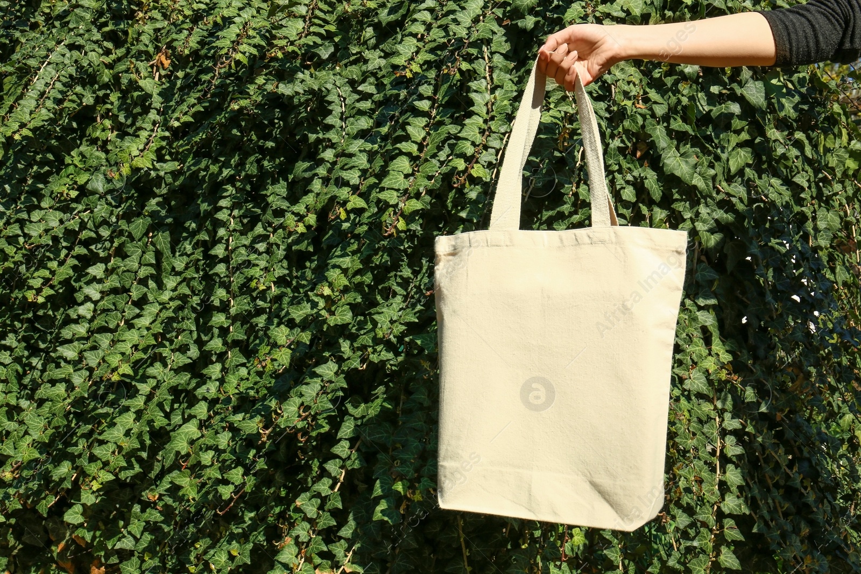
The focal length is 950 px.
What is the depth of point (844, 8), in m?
1.44
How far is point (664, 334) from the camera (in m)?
1.28
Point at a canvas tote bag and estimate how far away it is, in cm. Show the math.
Pixel: (555, 354)
Endpoints: (544, 76), (555, 520)
Size in the image = √((555 − 544)² + (520 − 76)²) = 444 px
Physical size ≈ 61.7 cm
Depth = focal length × physical size ÷ size in the image = 950 × 61.7 ÷ 444 = 132.0 cm
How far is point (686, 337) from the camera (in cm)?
167.4
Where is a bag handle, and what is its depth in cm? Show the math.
Pixel: (524, 143)
Endpoints: (519, 228), (536, 61)
Size in the image = √((536 − 519)² + (228 − 61)²) = 168 px
Physical size ≈ 24.5 cm
Depth = focal length × physical size ÷ size in the image = 950 × 24.5 ÷ 168 = 138.5 cm
